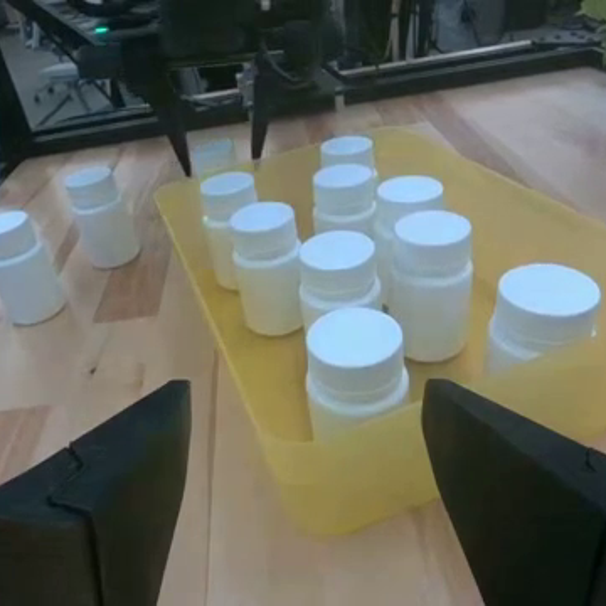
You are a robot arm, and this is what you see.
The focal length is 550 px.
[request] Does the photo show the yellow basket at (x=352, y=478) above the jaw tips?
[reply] No.
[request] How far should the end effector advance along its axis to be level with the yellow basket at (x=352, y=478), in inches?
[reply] 2.5in in the pointing direction.
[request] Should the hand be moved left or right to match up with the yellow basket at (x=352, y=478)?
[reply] Right, I think.
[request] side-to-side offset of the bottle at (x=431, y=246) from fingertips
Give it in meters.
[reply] It's 0.069m to the right.
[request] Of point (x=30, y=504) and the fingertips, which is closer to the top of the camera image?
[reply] The fingertips are closer to the top edge than point (x=30, y=504).
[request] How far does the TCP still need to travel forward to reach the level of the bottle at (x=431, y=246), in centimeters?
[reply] I'd say 14.7cm.
